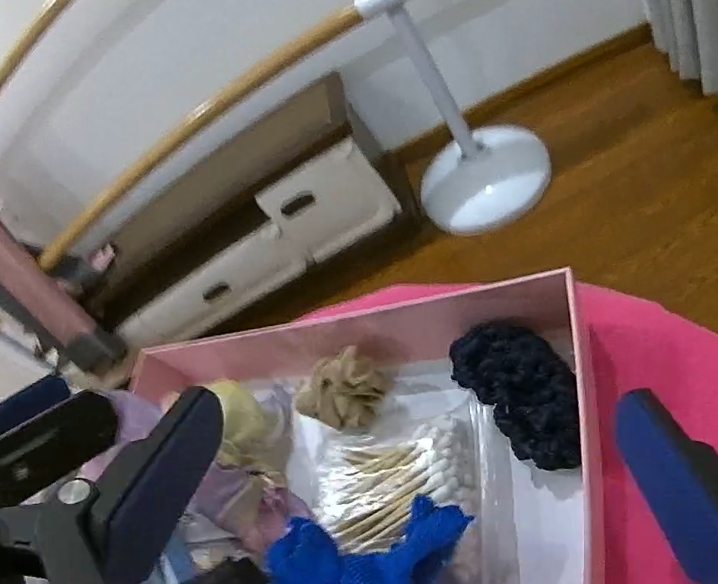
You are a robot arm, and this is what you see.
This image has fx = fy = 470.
Operator: distance from camera to the pink box at (584, 392)? Tell me briefly.
Robot: Roughly 0.157m from the viewpoint.
Operator: Guess how far the beige scrunchie at (346, 397) is from the lens. Tell me briefly.
Robot: About 0.238m from the camera.
Operator: Check whether the navy crocheted scrunchie at (517, 392) lies at a greater depth than the surface at (56, 221).
Robot: no
Operator: I want to know how far the surface at (141, 19) is from the camera. Answer in a sentence.
Robot: The camera is 1.089m from the surface at (141, 19).
Operator: Next: the surface at (578, 236) or the surface at (333, 569), which is closer to the camera? Answer in a sentence.
Robot: That's the surface at (333, 569).
Operator: What depth does the camera see the surface at (319, 293) at? Tell me briefly.
Robot: Close to 1.494m.
